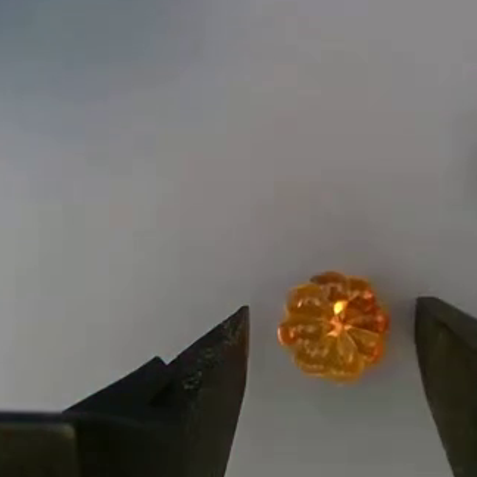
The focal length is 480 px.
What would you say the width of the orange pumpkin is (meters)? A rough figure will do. 0.02
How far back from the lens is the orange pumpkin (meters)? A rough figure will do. 0.10
